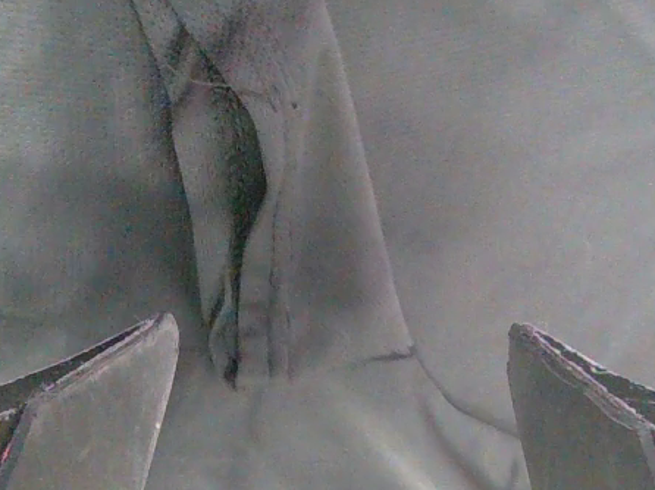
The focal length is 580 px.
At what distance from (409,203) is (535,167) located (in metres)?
0.05

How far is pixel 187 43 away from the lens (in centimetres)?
14.2

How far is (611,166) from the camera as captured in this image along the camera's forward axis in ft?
0.70

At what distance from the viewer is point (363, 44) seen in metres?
0.16

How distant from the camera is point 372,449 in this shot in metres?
0.23

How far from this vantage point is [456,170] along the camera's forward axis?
0.19 m

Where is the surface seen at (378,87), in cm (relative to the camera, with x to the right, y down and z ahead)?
(1.5, -4.5, 16.5)

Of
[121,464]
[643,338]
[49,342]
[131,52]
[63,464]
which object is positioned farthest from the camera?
[643,338]

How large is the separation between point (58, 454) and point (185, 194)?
79 mm

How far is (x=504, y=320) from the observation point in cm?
22.5

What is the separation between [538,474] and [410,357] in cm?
9.6

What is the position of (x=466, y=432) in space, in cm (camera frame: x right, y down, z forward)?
(6.1, 8.2, 24.5)

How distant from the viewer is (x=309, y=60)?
0.15 metres

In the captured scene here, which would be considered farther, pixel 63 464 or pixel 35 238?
pixel 35 238

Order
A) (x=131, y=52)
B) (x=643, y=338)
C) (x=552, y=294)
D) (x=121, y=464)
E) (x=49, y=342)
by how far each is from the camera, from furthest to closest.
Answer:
(x=643, y=338), (x=552, y=294), (x=49, y=342), (x=131, y=52), (x=121, y=464)

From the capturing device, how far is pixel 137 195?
0.15 meters

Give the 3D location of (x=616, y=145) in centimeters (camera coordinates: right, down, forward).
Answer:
(10.8, -3.7, 20.9)

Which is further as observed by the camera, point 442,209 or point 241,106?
point 442,209

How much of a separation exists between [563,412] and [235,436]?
12.5 cm

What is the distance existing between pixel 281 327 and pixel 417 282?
0.05m

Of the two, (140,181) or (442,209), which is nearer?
(140,181)

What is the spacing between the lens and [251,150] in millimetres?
159
